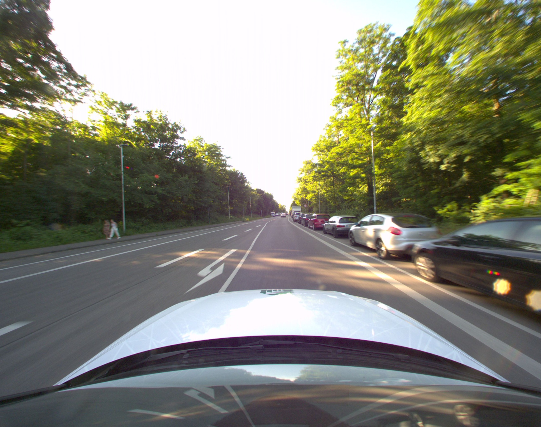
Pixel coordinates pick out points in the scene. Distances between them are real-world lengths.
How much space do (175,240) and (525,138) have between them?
17814mm

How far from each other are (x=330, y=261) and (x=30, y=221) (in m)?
21.1

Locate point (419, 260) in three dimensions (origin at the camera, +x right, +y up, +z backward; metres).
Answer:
(3.38, -1.10, -4.71)

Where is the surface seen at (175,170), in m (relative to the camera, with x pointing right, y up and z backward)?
(-15.55, 6.49, -31.70)

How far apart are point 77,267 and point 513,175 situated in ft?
54.0

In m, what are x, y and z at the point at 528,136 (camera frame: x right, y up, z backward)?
(9.93, 2.92, -7.91)

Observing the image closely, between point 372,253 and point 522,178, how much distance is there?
23.2 feet

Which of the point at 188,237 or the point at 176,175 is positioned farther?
the point at 176,175

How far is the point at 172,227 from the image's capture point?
26427mm

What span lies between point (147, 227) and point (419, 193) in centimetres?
2668

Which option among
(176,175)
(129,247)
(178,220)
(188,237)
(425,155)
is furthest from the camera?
(178,220)

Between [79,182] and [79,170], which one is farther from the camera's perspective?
[79,170]

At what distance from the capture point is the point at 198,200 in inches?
1266

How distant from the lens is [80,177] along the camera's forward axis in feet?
58.9

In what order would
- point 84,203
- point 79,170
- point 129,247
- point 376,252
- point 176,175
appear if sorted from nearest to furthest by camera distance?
point 376,252 < point 129,247 < point 84,203 < point 79,170 < point 176,175

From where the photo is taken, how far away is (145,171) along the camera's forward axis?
22.2 meters

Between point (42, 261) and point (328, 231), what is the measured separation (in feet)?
47.0

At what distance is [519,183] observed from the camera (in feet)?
28.4

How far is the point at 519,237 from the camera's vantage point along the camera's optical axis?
2876mm

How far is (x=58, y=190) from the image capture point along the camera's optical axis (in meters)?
16.2

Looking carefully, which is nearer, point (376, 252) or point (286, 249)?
point (376, 252)

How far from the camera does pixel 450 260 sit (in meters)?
3.81

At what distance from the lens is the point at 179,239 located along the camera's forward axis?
14175 mm
